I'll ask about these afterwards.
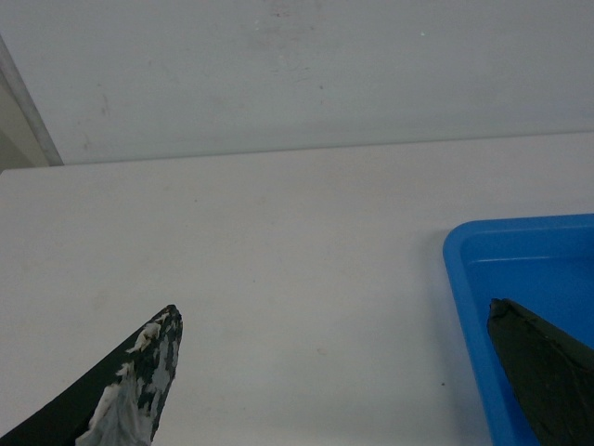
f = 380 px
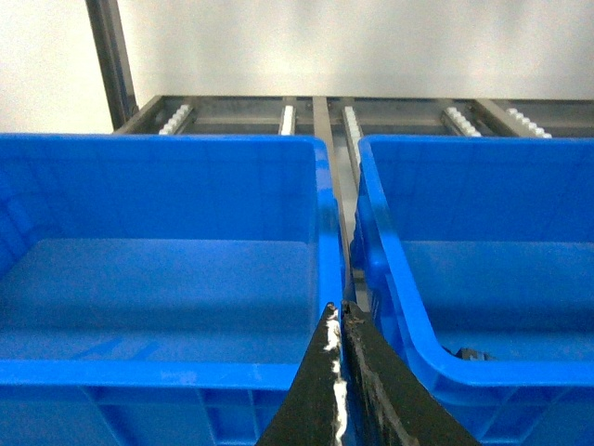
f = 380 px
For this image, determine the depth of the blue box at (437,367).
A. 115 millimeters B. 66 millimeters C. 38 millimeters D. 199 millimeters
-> D. 199 millimeters
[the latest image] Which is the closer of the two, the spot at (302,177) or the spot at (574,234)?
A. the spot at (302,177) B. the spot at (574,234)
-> A. the spot at (302,177)
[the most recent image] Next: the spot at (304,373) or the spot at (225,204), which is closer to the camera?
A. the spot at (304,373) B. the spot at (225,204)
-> A. the spot at (304,373)
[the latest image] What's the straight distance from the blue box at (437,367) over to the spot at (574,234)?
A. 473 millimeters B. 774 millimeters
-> A. 473 millimeters
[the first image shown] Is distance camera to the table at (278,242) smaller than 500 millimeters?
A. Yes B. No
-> A. Yes
